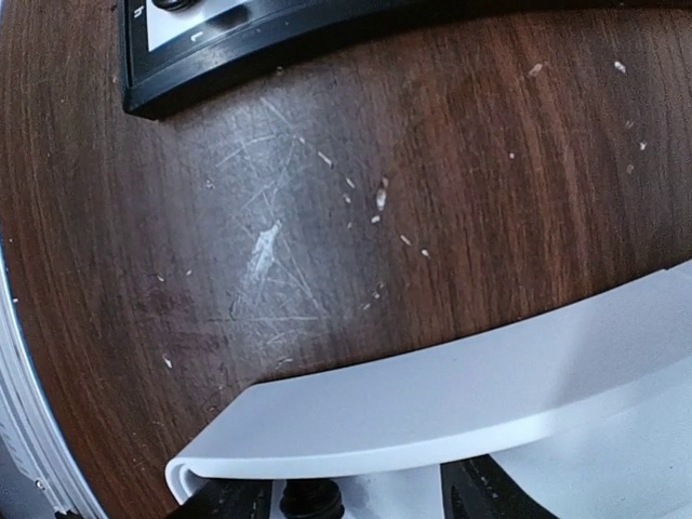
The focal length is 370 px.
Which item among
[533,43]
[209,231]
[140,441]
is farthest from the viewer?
[140,441]

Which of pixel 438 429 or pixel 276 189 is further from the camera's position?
pixel 276 189

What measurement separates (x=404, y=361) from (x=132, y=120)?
11.4 centimetres

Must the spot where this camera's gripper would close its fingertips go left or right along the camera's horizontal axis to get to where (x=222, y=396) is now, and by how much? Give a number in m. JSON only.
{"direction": "left", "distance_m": 0.045}

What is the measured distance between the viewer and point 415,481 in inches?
3.88

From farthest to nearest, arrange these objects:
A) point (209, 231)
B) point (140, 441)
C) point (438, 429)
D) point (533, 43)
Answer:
1. point (140, 441)
2. point (209, 231)
3. point (533, 43)
4. point (438, 429)

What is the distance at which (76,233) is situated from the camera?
4.62 inches

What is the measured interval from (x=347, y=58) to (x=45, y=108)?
13.7 centimetres

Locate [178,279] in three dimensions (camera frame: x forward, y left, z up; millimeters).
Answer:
(108, 55, -7)

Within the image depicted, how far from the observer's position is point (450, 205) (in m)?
0.086

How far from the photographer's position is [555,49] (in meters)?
0.073

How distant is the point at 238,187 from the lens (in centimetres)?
9.8

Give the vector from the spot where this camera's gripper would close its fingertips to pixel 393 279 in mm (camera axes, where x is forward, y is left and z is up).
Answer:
(1, -9, 49)

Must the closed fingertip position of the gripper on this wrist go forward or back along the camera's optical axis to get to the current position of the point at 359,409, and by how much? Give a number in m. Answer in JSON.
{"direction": "back", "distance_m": 0.021}

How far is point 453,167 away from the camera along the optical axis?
85mm

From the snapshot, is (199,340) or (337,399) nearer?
(337,399)

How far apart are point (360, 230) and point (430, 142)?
0.093 feet

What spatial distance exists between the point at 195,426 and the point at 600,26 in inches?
7.20

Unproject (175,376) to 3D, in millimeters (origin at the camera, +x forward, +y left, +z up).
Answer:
(116, 63, -43)

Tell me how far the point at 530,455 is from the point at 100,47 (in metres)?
0.205

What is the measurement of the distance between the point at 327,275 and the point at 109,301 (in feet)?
0.291

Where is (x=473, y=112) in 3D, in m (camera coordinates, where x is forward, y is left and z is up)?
(0.081, -0.029, 0.035)

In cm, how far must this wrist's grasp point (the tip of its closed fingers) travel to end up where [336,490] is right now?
1.8

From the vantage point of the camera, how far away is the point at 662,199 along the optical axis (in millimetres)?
73

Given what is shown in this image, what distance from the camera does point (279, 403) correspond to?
87 millimetres

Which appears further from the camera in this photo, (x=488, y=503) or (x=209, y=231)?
(x=209, y=231)

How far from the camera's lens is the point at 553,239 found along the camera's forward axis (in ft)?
0.269
